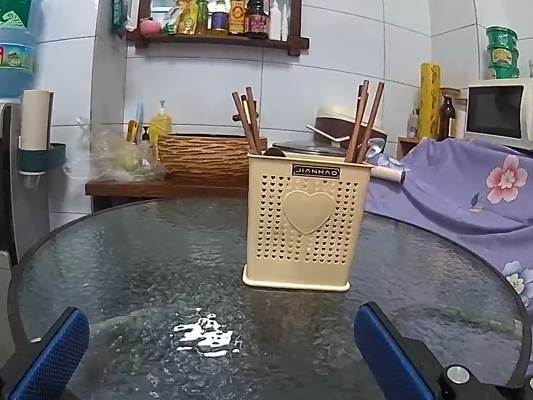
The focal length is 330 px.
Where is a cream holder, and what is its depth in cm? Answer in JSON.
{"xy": [305, 221], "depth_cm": 36.5}
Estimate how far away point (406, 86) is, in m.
1.37
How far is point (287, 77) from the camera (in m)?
1.36
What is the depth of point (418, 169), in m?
1.07
